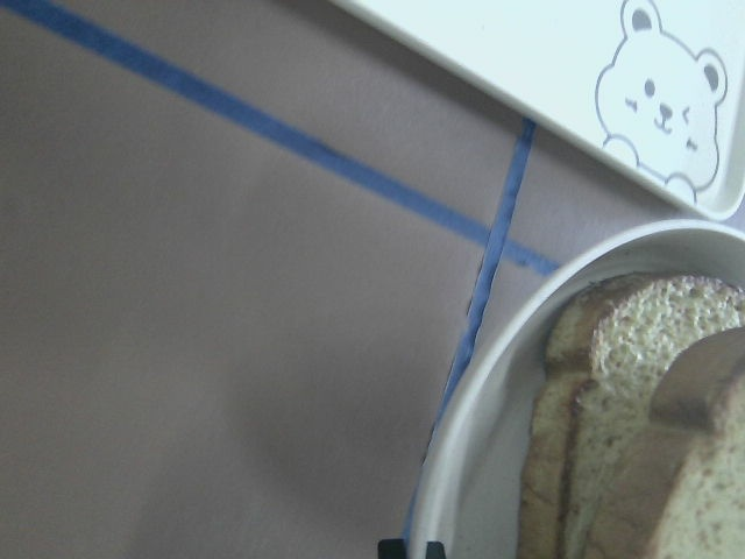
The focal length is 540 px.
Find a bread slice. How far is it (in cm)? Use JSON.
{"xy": [619, 334], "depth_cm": 16.9}
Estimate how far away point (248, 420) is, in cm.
22.4
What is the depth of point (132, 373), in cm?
20.6
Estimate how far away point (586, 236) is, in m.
0.305
